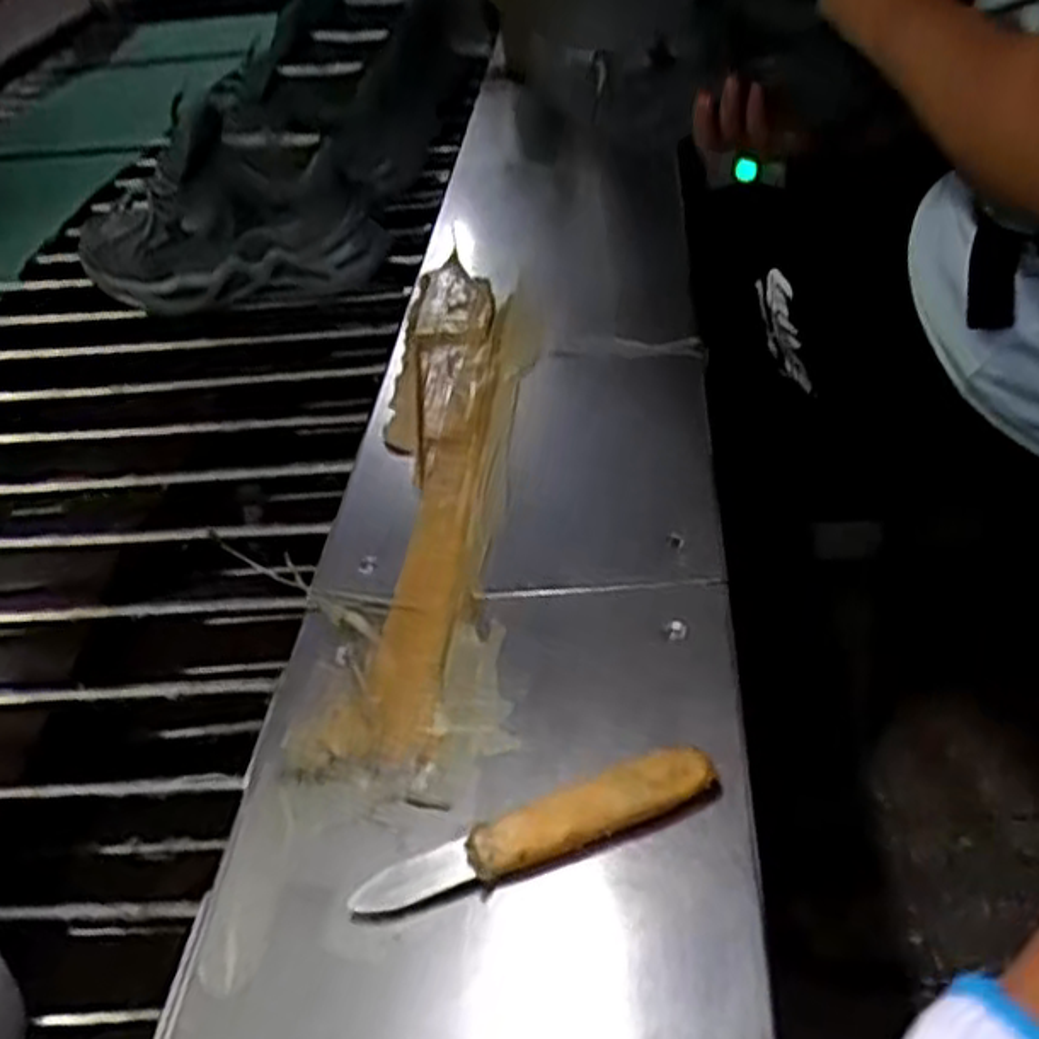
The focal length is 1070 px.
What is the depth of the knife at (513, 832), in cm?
46.5
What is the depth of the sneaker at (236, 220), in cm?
94.1
